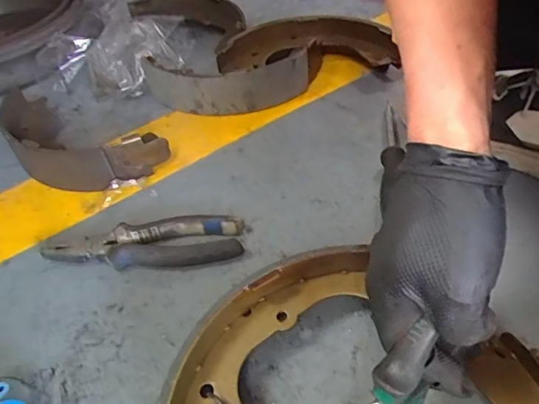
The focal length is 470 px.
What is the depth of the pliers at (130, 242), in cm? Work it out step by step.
Edge pixels: (40, 253), (243, 232)
True size across the view ≈ 19.4 cm
Apparent size = √((243 − 40)² + (253 − 232)²) = 204 px
Distance from the camera = focal length × true size / apparent size = 470 × 19.4 / 204 = 44.7 cm
